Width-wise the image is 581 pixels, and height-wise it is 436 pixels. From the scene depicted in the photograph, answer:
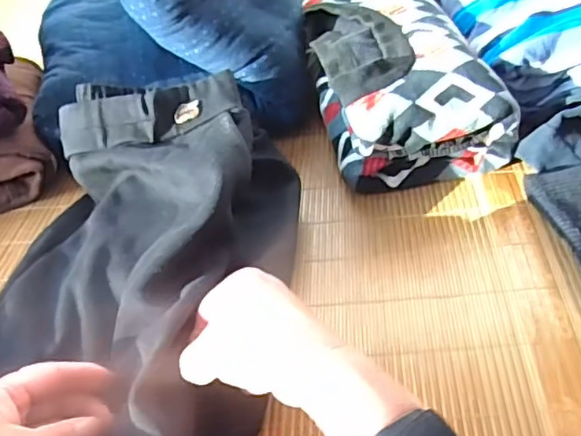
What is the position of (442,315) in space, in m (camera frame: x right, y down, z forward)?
(0.111, 0.071, 0.430)

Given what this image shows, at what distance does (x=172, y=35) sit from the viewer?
1.837 ft

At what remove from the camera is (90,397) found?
1.270 ft

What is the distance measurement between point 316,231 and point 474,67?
0.655 ft

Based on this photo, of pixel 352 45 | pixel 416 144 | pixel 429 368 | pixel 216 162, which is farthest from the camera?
pixel 352 45

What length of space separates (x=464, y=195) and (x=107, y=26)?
438 mm

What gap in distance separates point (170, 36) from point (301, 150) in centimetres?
16.9

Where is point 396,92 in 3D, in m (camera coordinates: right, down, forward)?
(0.088, -0.104, 0.492)

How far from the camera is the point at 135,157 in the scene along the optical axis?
1.607 ft

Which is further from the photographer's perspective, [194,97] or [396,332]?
[194,97]

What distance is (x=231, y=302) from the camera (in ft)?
1.156

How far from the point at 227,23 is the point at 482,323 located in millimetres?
357

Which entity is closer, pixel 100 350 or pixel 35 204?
pixel 100 350

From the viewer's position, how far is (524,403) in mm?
371

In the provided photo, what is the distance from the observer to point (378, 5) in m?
0.623

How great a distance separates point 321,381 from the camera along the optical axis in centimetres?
31.5

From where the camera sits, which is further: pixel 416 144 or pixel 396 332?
pixel 416 144

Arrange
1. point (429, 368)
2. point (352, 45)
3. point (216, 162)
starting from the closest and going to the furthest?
1. point (429, 368)
2. point (216, 162)
3. point (352, 45)

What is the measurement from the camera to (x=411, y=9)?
0.607 meters

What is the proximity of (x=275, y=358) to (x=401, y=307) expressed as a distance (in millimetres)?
143

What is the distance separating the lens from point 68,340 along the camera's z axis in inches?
16.56

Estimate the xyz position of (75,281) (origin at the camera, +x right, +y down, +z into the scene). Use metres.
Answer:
(-0.154, 0.045, 0.446)

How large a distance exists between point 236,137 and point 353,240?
131 millimetres
